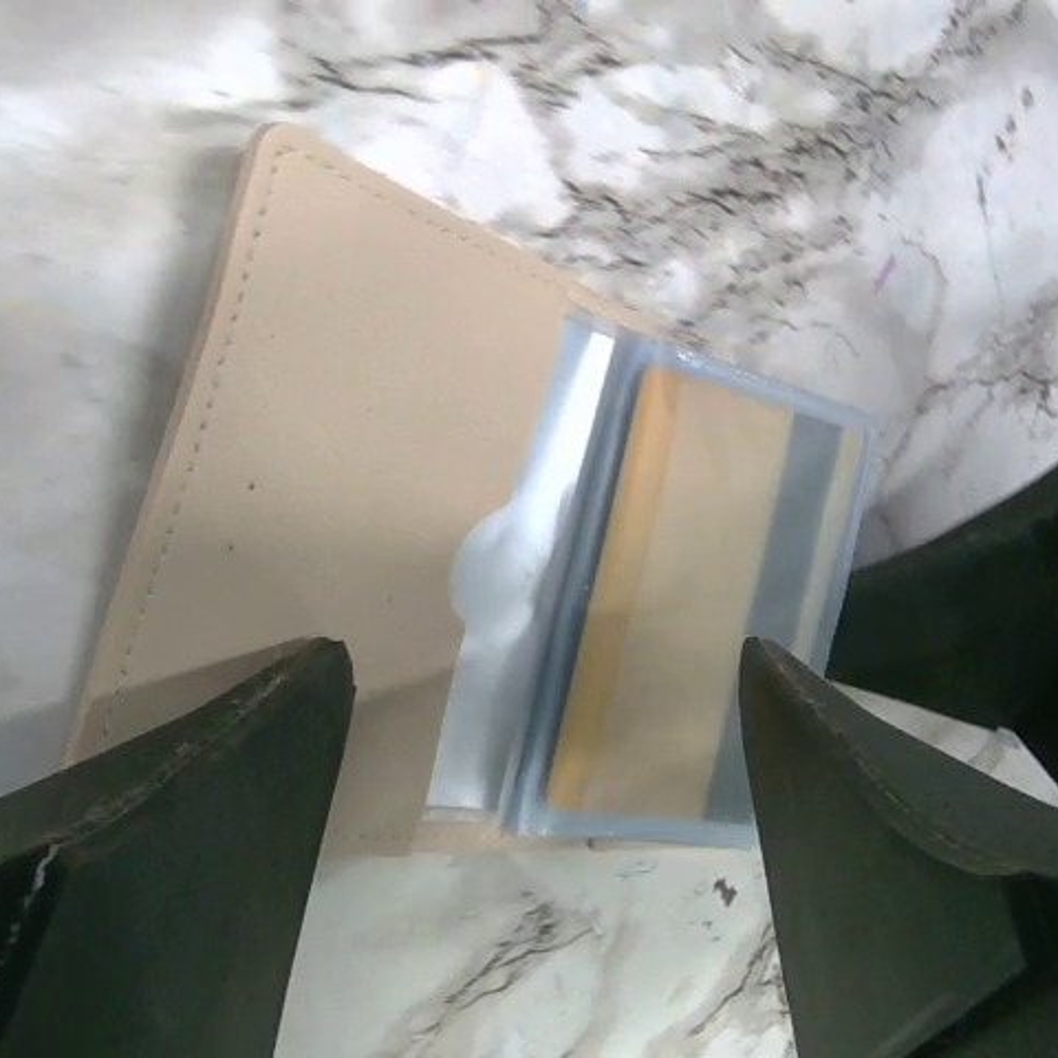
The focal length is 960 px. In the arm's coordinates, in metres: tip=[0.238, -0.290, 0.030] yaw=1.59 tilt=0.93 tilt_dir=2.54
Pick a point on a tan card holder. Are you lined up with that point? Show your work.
Tan card holder: at (366, 380)
Where the gripper would land if lowered straight down: (464, 635)
Offset right in the image: about -0.018 m
Offset up in the image: about 0.043 m
Image right, in the arm's axes = (cos(yaw), sin(yaw)) = (cos(1.59), sin(1.59)) = (-0.019, 1.000)
Image up, in the arm's axes = (-sin(yaw), cos(yaw)) = (-1.000, -0.019)
Move = offset right * image right + offset up * image up = -0.018 * (-0.019, 1.000) + 0.043 * (-1.000, -0.019) = (-0.043, -0.019) m
New position = tip + move = (0.238, -0.290) + (-0.043, -0.019) = (0.195, -0.309) m
Length of the move = sqrt((-0.043)^2 + (-0.019)^2) = 0.047 m
Lined up (within 0.02 m)? 0.047 >= 0.02, so no
